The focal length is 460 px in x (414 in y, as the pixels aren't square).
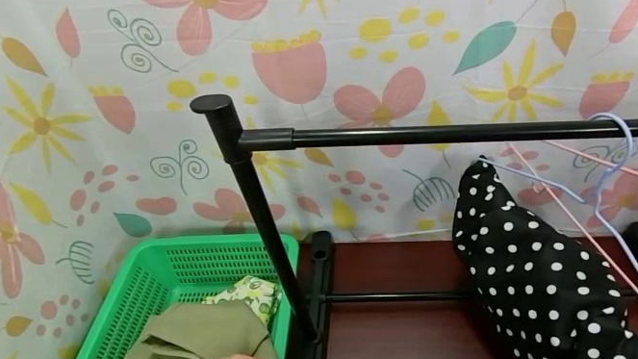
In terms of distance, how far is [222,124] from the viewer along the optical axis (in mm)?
377

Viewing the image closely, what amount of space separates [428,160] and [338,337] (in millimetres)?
336

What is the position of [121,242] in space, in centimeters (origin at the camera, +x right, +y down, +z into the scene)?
(-34.5, 12.6, 84.8)

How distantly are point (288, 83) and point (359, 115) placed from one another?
10.1 centimetres

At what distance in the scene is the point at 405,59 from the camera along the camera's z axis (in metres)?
0.56

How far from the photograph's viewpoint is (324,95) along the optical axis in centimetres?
60.2

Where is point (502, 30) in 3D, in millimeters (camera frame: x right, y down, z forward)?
(207, -185, 520)

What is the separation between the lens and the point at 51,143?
2.239ft

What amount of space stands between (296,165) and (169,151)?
193 mm

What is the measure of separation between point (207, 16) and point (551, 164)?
1.661ft

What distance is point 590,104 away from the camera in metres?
0.56

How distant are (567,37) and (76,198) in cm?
70.4

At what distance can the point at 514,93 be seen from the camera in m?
0.58

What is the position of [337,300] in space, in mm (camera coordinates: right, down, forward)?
(30, 221, 736)

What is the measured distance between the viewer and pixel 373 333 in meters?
0.69

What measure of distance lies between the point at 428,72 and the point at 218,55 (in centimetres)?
25.4

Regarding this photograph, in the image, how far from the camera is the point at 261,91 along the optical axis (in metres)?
0.61

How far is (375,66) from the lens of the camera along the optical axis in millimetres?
570
